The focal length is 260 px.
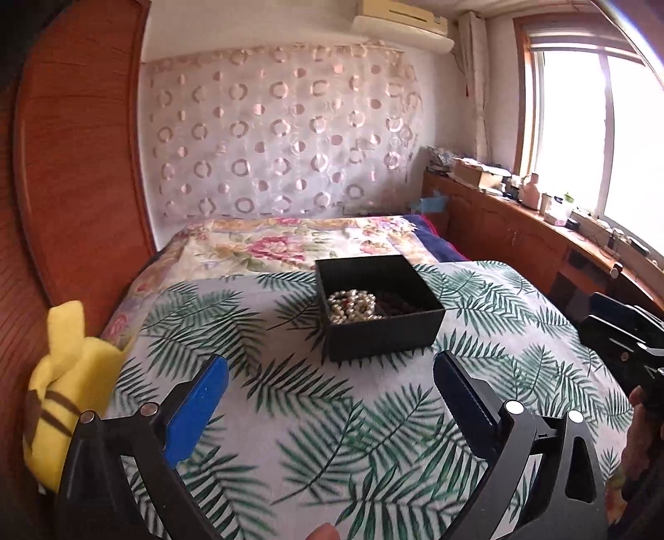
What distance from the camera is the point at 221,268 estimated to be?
96.7 cm

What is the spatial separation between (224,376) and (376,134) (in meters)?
2.21

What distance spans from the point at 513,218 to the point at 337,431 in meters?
1.60

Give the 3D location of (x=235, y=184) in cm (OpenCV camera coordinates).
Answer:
(-78.4, -80.7, 188.1)

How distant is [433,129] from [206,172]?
6.617 feet

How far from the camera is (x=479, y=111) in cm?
151.1

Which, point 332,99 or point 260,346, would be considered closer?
point 260,346

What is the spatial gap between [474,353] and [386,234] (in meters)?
1.12

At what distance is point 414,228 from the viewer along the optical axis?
1402 millimetres

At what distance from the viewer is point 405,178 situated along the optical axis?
6.882 ft

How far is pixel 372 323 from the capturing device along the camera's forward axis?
246 millimetres

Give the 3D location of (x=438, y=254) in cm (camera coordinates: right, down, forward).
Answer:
(51.5, -13.7, 115.2)

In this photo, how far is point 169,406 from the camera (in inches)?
2.58

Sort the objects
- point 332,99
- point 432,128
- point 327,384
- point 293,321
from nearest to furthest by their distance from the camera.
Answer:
1. point 327,384
2. point 293,321
3. point 332,99
4. point 432,128

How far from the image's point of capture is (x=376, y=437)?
0.640 ft

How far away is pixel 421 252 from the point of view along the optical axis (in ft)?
3.79

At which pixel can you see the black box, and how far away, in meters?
[376,307], 0.314 meters
